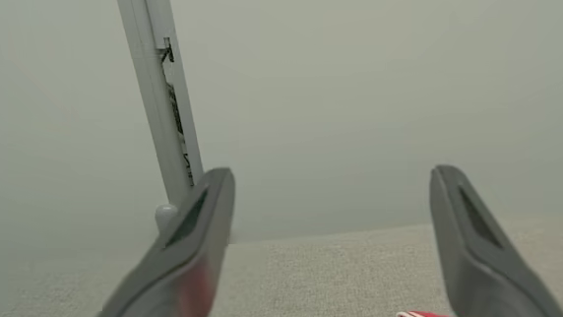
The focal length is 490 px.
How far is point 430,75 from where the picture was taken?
66.5cm

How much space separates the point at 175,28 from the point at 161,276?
0.621 metres

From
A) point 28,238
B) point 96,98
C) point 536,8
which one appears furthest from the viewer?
point 28,238

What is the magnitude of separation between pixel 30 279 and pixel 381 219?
48.9 centimetres

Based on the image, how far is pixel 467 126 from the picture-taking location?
27.20 inches

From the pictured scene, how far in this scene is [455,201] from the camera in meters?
0.094

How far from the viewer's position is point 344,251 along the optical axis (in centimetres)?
42.7

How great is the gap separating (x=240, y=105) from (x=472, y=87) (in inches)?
13.11

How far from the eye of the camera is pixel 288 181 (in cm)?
74.3

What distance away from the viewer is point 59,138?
0.729 metres

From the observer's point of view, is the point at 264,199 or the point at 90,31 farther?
the point at 264,199

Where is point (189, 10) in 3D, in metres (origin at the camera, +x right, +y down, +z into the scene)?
(-0.123, -0.199, 0.652)

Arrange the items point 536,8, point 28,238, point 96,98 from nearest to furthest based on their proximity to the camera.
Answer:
1. point 536,8
2. point 96,98
3. point 28,238

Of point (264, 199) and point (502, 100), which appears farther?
point (264, 199)

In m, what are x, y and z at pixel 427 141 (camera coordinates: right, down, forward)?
(0.216, -0.026, 0.705)

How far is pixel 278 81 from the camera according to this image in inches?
26.84

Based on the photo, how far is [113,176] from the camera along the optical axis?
75.2 cm

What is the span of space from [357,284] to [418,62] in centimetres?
38.8

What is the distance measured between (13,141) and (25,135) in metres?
0.021

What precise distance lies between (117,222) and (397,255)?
0.513 meters

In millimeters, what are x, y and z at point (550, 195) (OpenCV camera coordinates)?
(421, 58, 728)

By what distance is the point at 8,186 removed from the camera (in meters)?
0.762
